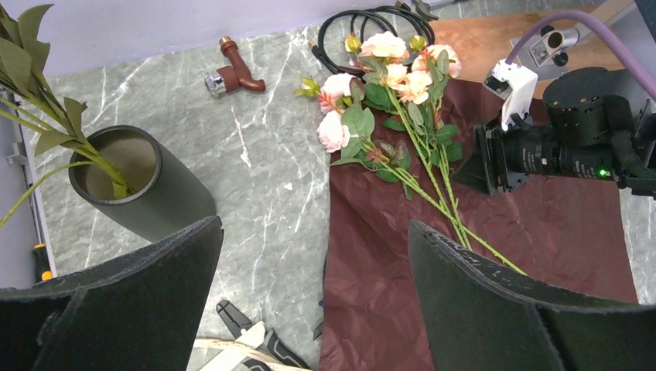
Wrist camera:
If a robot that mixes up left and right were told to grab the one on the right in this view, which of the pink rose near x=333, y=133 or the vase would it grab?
the vase
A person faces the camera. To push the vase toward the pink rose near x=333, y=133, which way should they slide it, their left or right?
left
